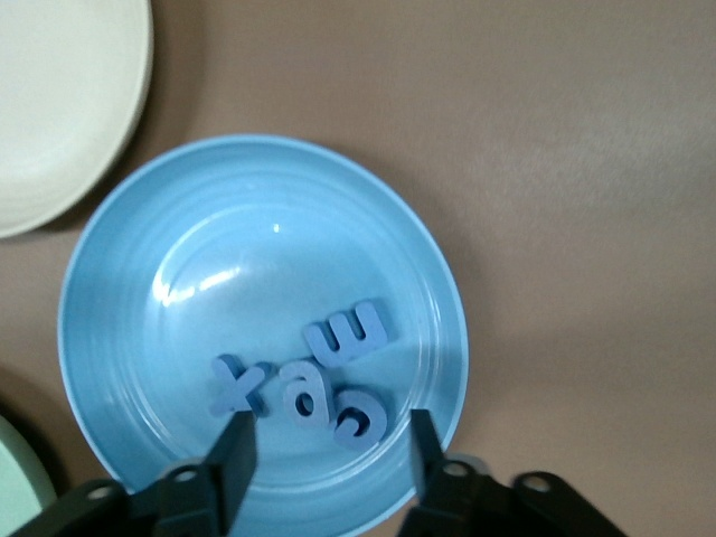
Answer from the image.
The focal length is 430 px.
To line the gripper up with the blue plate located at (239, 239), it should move 5.0 centimetres to the left and 6.8 centimetres up.
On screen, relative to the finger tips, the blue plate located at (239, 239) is higher.
